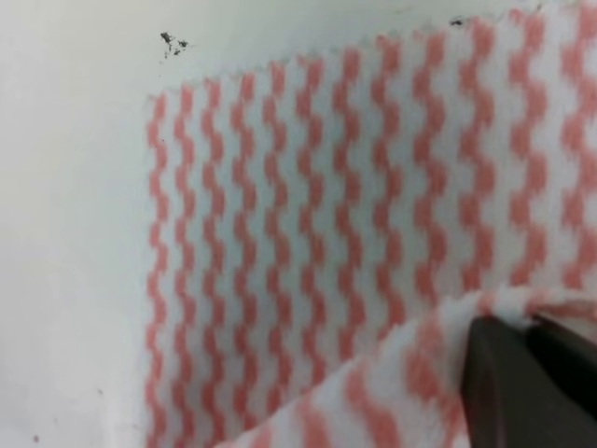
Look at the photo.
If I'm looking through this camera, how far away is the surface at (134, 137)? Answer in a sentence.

Measured from the camera, the surface at (134, 137) is 24.5 cm away.

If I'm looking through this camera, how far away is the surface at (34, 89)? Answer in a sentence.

Measured from the camera, the surface at (34, 89) is 27.9 cm away.

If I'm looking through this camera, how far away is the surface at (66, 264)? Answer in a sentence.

Measured from the camera, the surface at (66, 264) is 25.9 cm away.

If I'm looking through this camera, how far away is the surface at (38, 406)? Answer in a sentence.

Measured from the camera, the surface at (38, 406) is 26.3 cm away.

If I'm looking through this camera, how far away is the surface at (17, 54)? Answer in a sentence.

Measured from the camera, the surface at (17, 54) is 28.7 cm away.

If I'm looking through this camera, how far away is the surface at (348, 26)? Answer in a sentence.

Measured from the camera, the surface at (348, 26) is 20.3 cm away.

